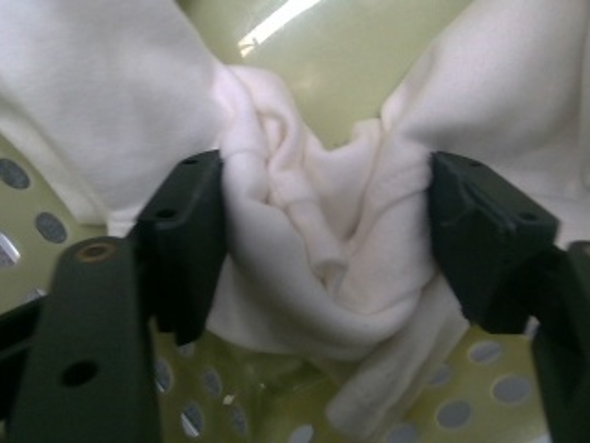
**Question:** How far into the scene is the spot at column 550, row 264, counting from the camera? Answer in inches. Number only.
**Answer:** 2.8

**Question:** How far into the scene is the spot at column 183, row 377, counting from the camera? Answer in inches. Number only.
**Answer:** 4.3

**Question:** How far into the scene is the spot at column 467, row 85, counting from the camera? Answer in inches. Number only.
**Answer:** 3.8

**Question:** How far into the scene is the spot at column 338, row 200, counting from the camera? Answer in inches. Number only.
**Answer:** 4.3

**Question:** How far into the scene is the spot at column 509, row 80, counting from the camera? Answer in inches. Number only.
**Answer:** 3.8

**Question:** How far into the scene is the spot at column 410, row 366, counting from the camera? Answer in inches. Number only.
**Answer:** 4.0

